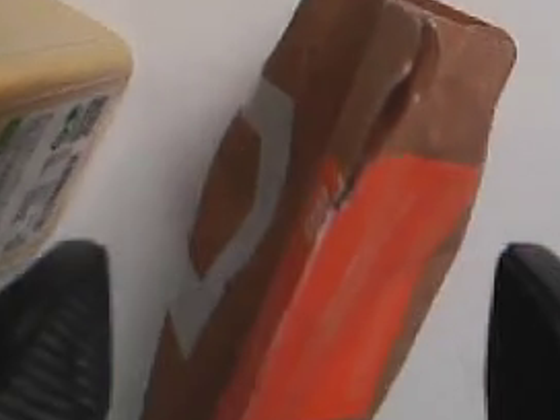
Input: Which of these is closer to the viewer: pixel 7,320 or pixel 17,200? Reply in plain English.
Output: That's pixel 7,320.
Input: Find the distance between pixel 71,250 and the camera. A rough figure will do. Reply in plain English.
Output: Roughly 12 cm.
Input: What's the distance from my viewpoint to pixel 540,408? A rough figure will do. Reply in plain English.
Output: 10 cm.
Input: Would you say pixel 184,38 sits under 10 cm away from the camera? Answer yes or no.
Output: No.
